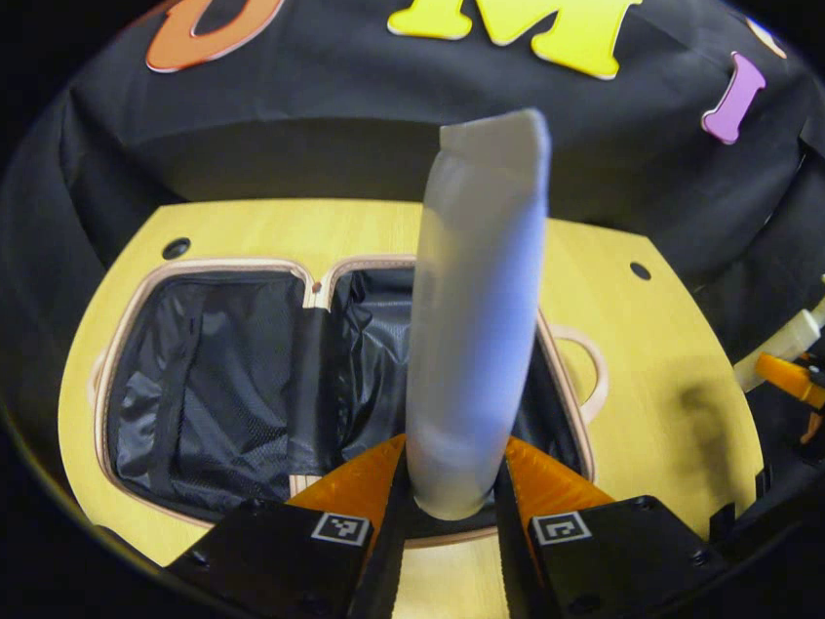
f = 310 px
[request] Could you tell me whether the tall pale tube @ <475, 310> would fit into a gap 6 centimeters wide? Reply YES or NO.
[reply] YES
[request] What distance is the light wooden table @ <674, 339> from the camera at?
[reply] approx. 42.8 centimeters
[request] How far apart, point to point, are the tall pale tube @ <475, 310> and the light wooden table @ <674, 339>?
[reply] approx. 51.1 centimeters
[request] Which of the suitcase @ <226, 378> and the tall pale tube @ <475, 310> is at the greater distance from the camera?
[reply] the suitcase
